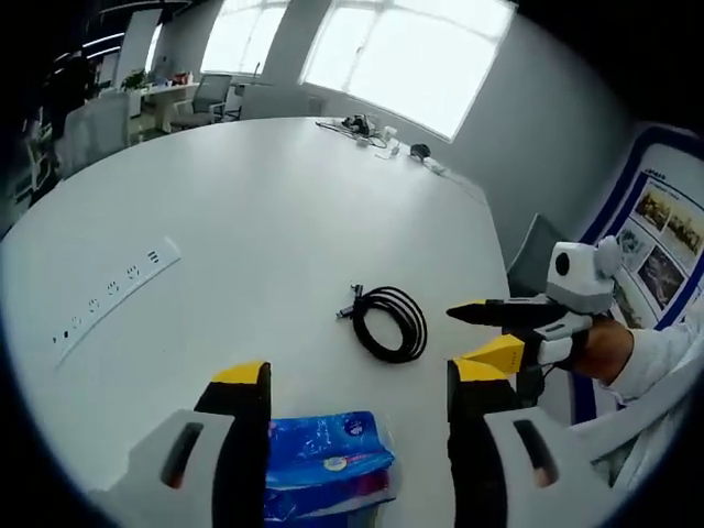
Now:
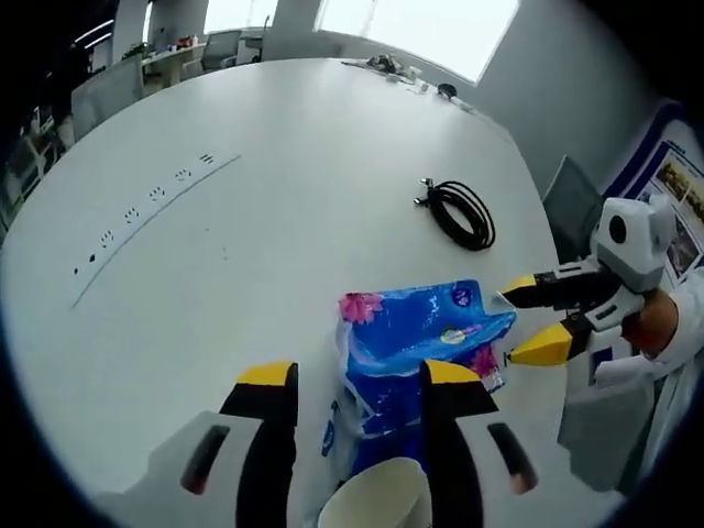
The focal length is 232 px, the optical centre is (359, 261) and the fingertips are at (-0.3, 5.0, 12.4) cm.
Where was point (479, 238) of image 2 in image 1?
[402, 352]
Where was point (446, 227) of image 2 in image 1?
[366, 342]
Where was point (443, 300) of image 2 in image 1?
[335, 430]
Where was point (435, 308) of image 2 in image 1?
[322, 437]
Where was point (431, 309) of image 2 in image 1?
[319, 437]
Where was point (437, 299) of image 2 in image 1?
[325, 430]
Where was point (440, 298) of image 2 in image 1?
[332, 428]
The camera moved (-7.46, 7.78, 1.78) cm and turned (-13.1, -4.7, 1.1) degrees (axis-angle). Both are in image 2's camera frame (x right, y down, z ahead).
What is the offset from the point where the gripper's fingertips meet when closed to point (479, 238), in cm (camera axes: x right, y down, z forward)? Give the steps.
Same point in image 1: (402, 352)
Lens distortion: too large to triangulate
Depth ≈ 27.6 cm
Right of the camera ≈ 15.8 cm
Down from the camera ≈ -3.0 cm
From the fingertips = (right, down, depth) - fingertips = (15.8, -3.0, 27.6) - (-0.3, 5.0, 12.4) = (16.1, -8.0, 15.2) cm
Between the fingers? no
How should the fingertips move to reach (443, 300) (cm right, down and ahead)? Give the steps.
Same point in image 1: (335, 430)
Lens distortion: too large to triangulate
Depth ≈ 18.1 cm
Right of the camera ≈ 7.0 cm
Down from the camera ≈ 3.3 cm
From the fingertips = (right, down, depth) - fingertips = (7.0, 3.3, 18.1) - (-0.3, 5.0, 12.4) = (7.3, -1.7, 5.7) cm
Between the fingers? no
